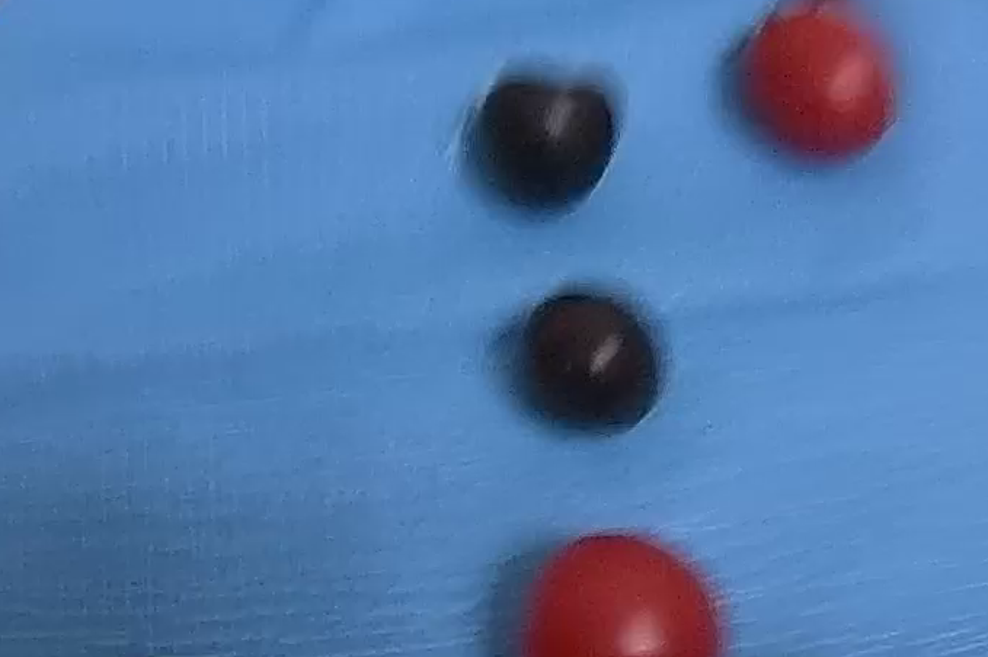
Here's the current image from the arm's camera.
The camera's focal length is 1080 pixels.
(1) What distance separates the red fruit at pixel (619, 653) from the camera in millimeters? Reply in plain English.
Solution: About 153 mm.
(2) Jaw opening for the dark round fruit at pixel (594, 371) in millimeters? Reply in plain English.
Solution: Around 23 mm across.
